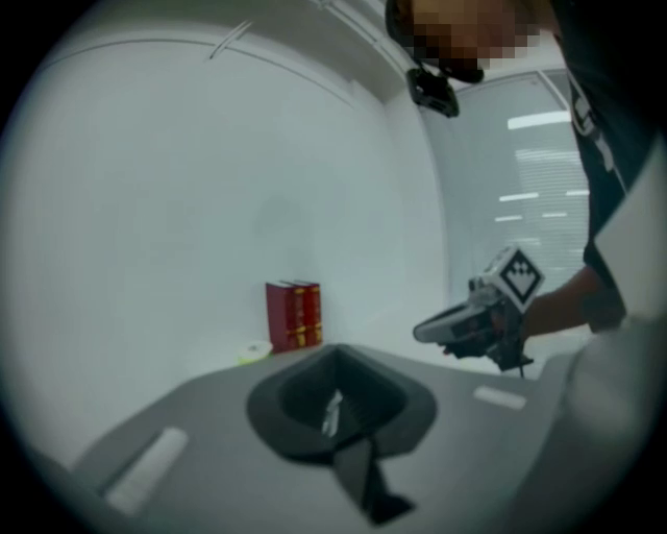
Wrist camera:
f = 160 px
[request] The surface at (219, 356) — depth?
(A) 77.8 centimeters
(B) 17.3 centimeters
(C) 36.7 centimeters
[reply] (C)
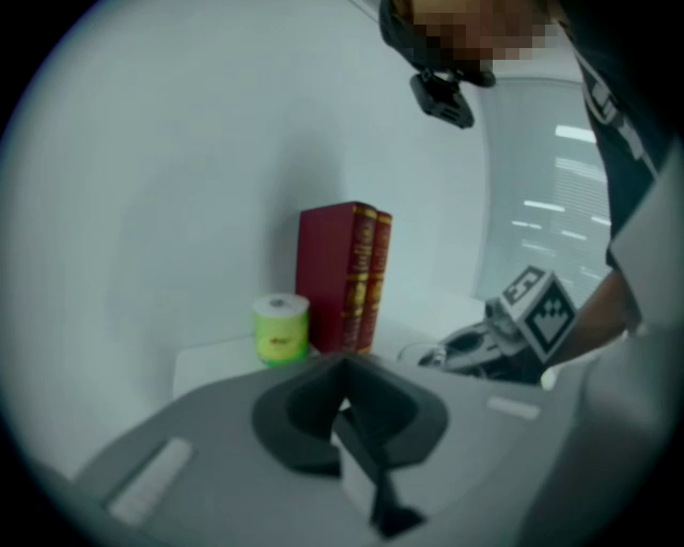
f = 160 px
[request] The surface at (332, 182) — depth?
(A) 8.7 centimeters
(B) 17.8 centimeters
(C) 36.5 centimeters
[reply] (C)
